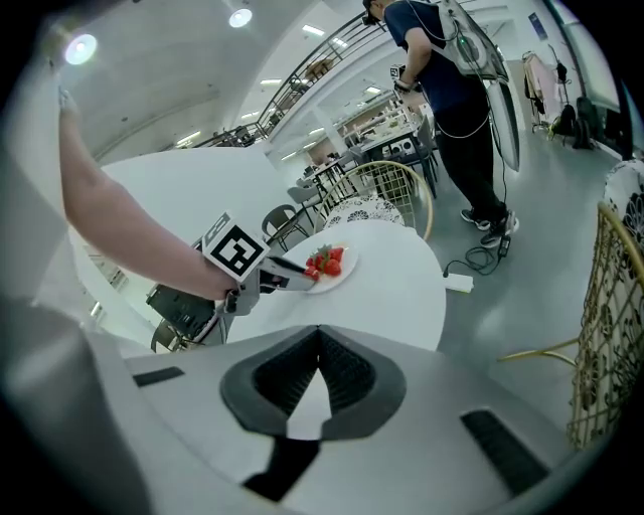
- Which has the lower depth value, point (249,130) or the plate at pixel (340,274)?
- the plate at pixel (340,274)
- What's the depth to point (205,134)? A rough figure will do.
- 3.56 metres
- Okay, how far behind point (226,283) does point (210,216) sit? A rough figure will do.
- 2.23 metres
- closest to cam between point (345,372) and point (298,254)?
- point (345,372)
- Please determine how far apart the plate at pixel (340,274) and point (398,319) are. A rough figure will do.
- 0.14 metres
